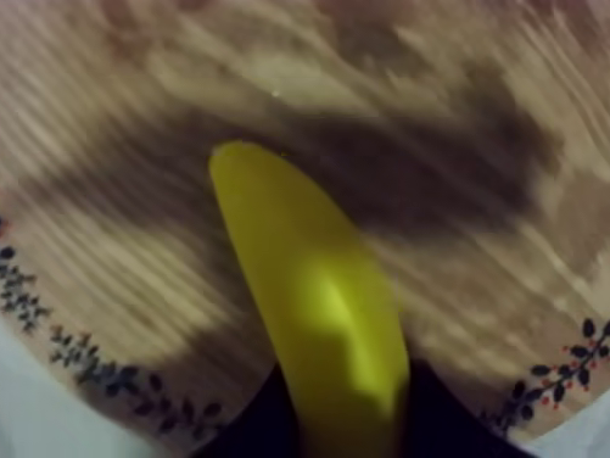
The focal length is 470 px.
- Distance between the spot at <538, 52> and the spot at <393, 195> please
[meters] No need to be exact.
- About 0.07 m
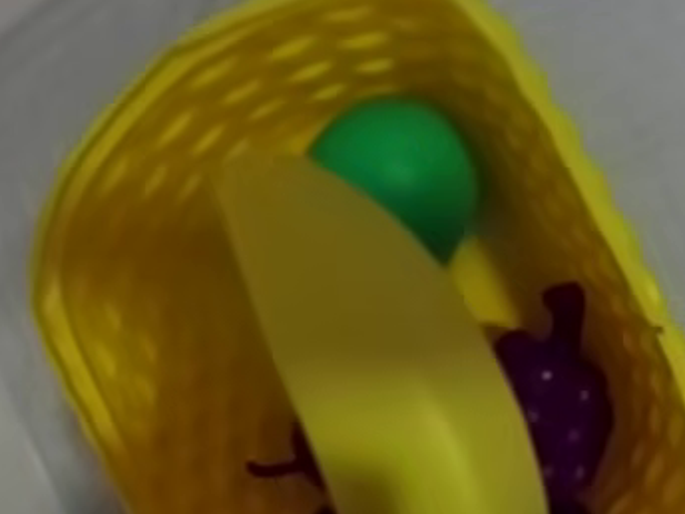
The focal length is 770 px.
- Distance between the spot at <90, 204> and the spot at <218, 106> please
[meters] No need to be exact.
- About 0.06 m
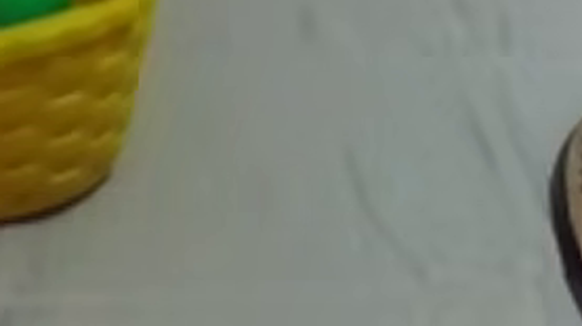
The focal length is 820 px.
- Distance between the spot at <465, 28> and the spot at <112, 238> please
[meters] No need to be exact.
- About 0.27 m
